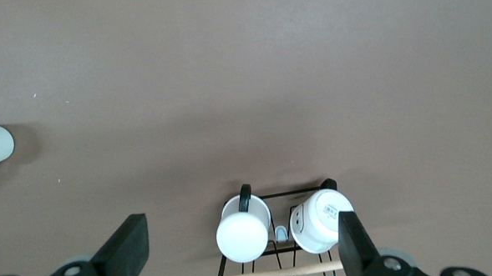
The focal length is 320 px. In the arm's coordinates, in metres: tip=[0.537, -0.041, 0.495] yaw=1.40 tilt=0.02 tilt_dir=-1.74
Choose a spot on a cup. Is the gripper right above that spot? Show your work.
Cup: at (245, 220)
Going straight down, the gripper lands at: (262, 101)
Error right in the image ≈ -0.030 m
Error up in the image ≈ -0.186 m
Image right, in the arm's axes = (cos(yaw), sin(yaw)) = (cos(1.40), sin(1.40)) = (0.170, 0.985)
Image up, in the arm's axes = (-sin(yaw), cos(yaw)) = (-0.985, 0.170)
Move = error right · image right + error up · image up = -0.030 · (0.170, 0.985) + (-0.186) · (-0.985, 0.170) = (0.178, -0.061) m
New position = tip + move = (0.537, -0.041) + (0.178, -0.061) = (0.715, -0.102) m
Length of the move = √(0.178² + (-0.061)²) = 0.188 m
Lined up (within 0.02 m)? 0.188 ≥ 0.02, so no
